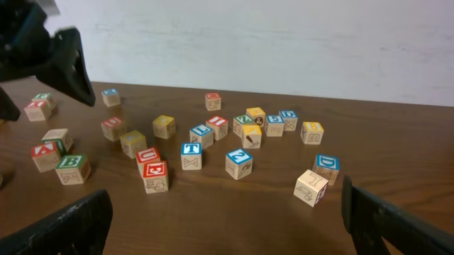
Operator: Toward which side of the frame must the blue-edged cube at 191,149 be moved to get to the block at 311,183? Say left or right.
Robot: Right.
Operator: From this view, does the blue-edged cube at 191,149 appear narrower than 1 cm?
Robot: No.
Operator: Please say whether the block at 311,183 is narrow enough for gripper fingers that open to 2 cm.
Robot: No.
